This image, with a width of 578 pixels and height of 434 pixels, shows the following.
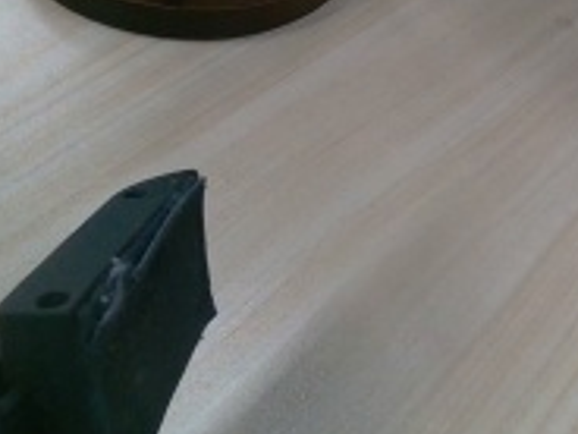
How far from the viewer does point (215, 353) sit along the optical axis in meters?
0.143

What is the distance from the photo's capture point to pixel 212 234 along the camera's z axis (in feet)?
0.520

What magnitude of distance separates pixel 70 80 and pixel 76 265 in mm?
116

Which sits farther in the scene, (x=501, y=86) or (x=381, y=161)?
(x=501, y=86)

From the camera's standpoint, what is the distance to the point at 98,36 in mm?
187

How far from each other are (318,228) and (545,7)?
0.122 m

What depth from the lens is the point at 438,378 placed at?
145 mm

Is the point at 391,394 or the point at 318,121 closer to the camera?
the point at 391,394

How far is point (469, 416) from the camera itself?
0.141m

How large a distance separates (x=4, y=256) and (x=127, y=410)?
3.39 inches

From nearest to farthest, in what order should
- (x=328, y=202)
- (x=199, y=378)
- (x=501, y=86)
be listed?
(x=199, y=378)
(x=328, y=202)
(x=501, y=86)

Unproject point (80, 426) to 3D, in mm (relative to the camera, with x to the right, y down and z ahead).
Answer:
(-20, 20, 71)

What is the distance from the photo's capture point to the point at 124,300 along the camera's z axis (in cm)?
7.3

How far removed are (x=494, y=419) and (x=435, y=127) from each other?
3.12 inches

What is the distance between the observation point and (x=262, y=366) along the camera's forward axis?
0.469ft

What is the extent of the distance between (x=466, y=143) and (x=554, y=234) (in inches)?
1.35

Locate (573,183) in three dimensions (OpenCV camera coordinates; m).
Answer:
(0.078, -0.009, 0.178)

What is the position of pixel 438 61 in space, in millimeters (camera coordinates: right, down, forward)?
(45, -47, 198)

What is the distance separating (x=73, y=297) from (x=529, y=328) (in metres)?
0.115

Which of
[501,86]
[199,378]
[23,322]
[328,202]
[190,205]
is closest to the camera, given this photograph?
[23,322]

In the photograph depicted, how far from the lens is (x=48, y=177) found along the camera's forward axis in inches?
6.38

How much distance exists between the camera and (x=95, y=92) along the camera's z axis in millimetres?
177

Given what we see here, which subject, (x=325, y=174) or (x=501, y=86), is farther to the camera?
(x=501, y=86)
